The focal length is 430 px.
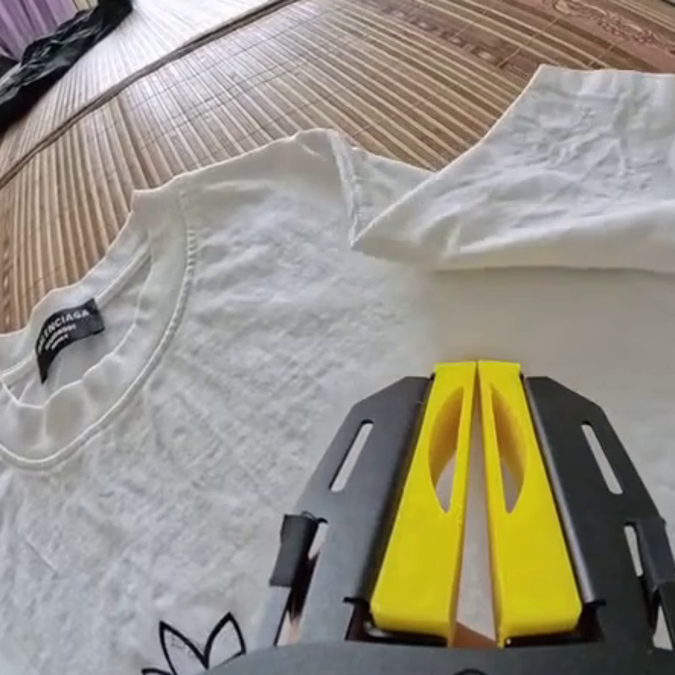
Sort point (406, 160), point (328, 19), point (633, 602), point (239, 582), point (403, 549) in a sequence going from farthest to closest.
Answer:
point (328, 19)
point (406, 160)
point (239, 582)
point (403, 549)
point (633, 602)

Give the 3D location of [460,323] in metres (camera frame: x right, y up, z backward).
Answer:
(0.070, 0.009, -0.240)

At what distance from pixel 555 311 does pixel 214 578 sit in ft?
0.81

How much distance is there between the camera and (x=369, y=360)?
0.25 m

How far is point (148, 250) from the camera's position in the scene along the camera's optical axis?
1.152 ft

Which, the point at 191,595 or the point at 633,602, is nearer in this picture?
the point at 633,602

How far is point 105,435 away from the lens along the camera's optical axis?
28.2 cm

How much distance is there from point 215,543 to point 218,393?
0.09 meters

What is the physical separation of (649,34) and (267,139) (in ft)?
1.33

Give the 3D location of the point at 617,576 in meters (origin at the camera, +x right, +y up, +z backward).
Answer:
(0.044, -0.041, -0.054)

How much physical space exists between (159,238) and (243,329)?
13.0cm

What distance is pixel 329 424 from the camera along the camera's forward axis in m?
0.24

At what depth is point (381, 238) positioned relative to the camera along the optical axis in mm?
252

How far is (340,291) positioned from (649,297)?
0.632ft

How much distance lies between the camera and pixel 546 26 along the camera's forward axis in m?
0.36

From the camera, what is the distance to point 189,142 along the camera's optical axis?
1.382 ft

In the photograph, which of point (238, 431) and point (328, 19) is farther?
point (328, 19)

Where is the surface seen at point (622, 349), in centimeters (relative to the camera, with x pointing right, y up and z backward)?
(15.5, -0.5, -20.2)

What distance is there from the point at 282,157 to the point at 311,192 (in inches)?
2.07

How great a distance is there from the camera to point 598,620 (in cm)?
4.9

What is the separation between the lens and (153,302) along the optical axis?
1.060 ft

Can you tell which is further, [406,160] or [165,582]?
[406,160]

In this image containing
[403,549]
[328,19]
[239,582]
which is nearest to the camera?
[403,549]
